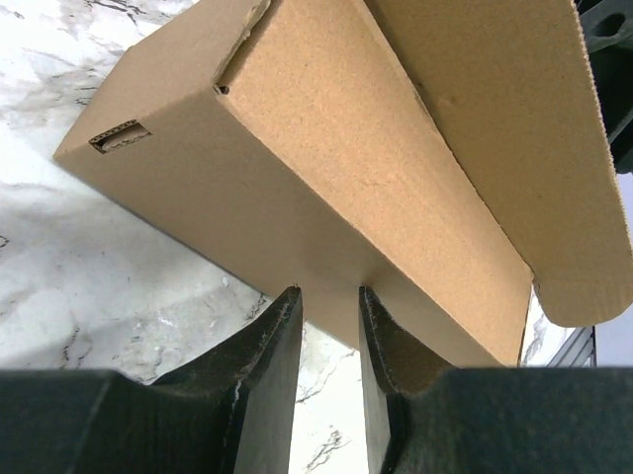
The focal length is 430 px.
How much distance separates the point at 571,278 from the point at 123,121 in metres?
0.193

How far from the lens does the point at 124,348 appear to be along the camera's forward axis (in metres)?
0.161

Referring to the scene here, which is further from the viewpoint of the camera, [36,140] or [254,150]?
[36,140]

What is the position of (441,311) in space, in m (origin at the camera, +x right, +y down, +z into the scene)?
(0.044, 0.026, 0.146)

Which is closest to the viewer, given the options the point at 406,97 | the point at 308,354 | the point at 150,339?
the point at 406,97

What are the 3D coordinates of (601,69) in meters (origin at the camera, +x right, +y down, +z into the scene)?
(0.102, -0.060, 0.144)

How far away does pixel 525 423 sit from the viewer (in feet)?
0.099

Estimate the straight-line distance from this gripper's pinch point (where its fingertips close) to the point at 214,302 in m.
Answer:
0.062

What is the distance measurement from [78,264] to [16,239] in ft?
0.063

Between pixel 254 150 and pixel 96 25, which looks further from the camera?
pixel 96 25

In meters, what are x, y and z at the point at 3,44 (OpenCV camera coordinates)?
(-0.094, -0.058, 0.137)

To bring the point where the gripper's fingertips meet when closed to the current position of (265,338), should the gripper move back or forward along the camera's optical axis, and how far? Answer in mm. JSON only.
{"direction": "back", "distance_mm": 51}

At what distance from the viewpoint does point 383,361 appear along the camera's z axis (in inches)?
3.20

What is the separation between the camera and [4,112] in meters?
0.137

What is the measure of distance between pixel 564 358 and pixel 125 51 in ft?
2.102

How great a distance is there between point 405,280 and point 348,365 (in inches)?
5.17

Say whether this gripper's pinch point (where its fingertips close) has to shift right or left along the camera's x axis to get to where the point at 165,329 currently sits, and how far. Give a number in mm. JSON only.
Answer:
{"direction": "left", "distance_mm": 63}

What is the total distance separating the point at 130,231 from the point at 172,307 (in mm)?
34

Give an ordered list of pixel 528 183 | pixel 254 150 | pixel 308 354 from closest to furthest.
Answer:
1. pixel 254 150
2. pixel 528 183
3. pixel 308 354

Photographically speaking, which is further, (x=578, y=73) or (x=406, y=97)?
(x=406, y=97)

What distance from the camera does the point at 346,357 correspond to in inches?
9.77

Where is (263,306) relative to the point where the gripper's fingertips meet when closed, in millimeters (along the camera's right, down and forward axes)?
(-29, 13, 57)

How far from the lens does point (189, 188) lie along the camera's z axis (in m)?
0.125

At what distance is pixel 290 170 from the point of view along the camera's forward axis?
99mm

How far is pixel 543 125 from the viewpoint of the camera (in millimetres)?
120

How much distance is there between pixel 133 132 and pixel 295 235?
0.051 metres

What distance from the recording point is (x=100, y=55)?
15.7cm
